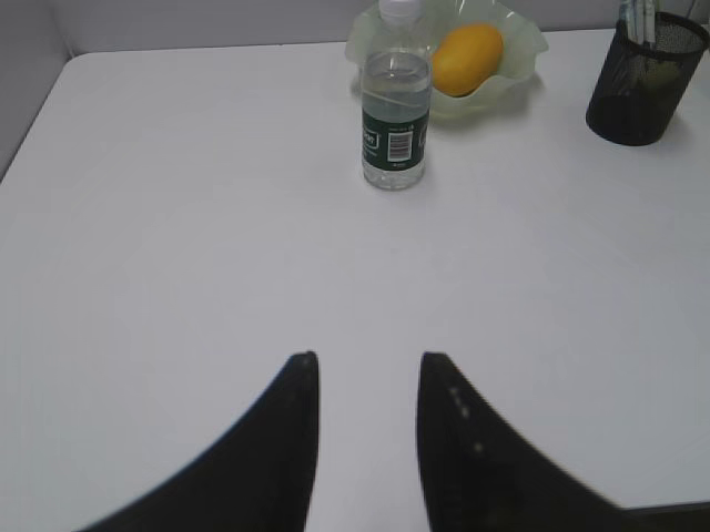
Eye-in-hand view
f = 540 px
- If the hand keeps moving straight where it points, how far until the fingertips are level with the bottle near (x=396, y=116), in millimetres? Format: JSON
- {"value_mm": 343}
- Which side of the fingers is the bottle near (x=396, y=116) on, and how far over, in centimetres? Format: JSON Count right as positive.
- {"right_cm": 2.8}
